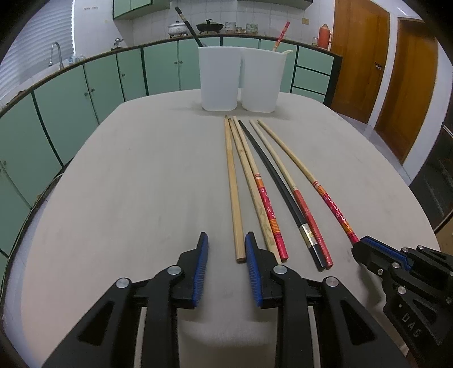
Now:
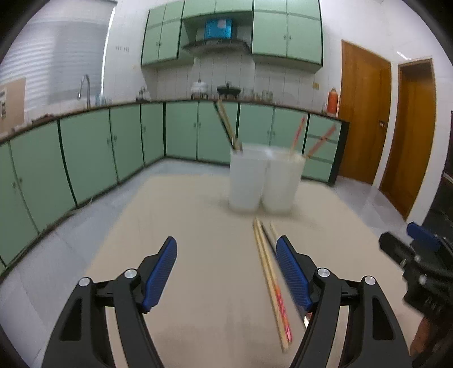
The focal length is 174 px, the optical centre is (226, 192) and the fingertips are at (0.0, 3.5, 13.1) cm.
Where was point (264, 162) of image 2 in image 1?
[237, 53]
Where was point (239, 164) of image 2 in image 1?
[208, 56]
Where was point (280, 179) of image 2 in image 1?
[257, 72]
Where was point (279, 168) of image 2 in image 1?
[256, 59]
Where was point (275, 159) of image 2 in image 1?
[249, 50]
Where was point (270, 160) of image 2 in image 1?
[243, 51]
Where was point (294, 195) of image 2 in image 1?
[277, 95]
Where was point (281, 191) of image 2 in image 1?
[261, 88]
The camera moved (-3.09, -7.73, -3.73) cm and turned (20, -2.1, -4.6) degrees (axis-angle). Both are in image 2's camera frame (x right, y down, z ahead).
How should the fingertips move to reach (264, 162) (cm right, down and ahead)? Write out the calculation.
Match in image 1: (237, 53)
Lens distortion: too large to triangulate
Estimated depth ~ 30.8 cm
Right of the camera ~ 6.9 cm
Down from the camera ~ -5.4 cm
From the fingertips = (right, down, depth) - fingertips = (6.9, -5.4, 30.8) - (0.0, 3.5, 13.1) = (6.9, -8.9, 17.7) cm
Is that point where the fingertips would close? no
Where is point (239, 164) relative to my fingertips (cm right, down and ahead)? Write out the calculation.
Match in image 1: (208, 56)
Lens distortion: too large to triangulate
Estimated depth ~ 31.4 cm
Right of the camera ~ 2.4 cm
Down from the camera ~ -5.2 cm
From the fingertips = (right, down, depth) - fingertips = (2.4, -5.2, 31.4) - (0.0, 3.5, 13.1) = (2.4, -8.7, 18.3) cm
Is that point where the fingertips would close? no
